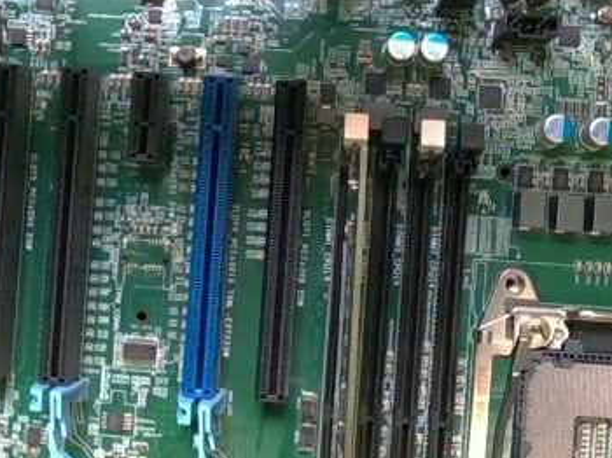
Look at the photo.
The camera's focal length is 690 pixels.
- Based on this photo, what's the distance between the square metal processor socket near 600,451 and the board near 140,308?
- About 14.0 cm, straight-line.
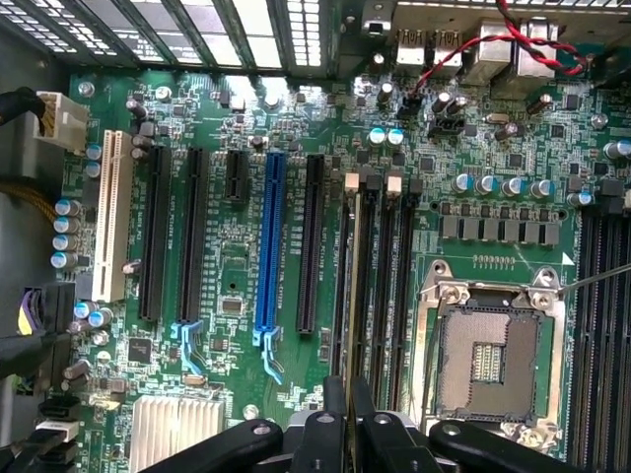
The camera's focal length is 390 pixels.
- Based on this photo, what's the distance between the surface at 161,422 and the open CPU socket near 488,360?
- About 17.2 cm, straight-line.
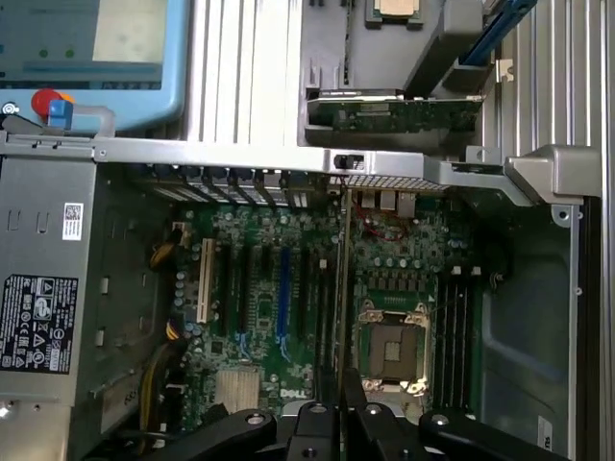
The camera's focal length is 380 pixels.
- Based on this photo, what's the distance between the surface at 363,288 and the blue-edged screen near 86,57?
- About 38.6 cm, straight-line.
